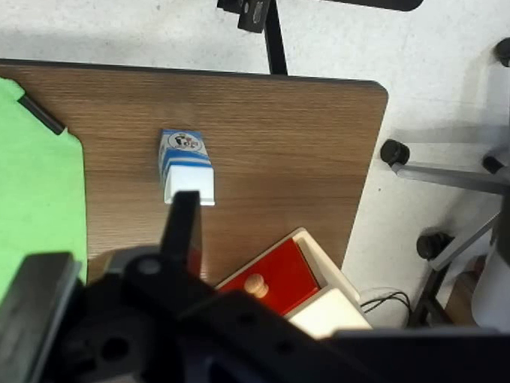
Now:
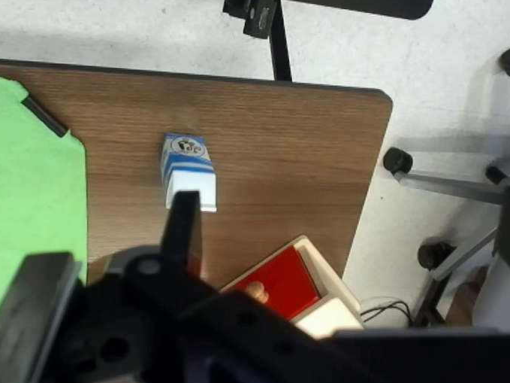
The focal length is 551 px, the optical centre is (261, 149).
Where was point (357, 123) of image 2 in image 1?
[353, 115]
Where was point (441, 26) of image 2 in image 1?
[435, 18]
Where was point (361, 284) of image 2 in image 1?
[360, 275]
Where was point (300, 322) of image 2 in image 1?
[300, 314]
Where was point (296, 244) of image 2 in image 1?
[294, 236]
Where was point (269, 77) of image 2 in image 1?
[264, 71]
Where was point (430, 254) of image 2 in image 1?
[429, 244]
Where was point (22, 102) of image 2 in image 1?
[19, 101]
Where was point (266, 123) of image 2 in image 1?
[262, 117]
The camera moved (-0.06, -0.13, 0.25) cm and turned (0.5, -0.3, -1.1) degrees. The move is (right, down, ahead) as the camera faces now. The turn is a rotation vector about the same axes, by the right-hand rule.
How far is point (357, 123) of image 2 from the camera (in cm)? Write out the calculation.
Same point in image 1: (353, 115)
Lens distortion: small
Corrected for the turn = (353, 115) rotated by (-0.5, 0.3, 1.1) degrees = (357, 122)
Shift in y = 122 - 123 = -1 px, too small to triangulate
Estimated depth ≈ 58.3 cm
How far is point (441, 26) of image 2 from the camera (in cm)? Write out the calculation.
Same point in image 1: (435, 18)
Lens distortion: small
Corrected for the turn = (435, 18) rotated by (-0.5, 0.3, 1.1) degrees = (440, 26)
Shift in x = 440 - 441 = -1 px, too small to triangulate
Estimated depth ≈ 134.8 cm
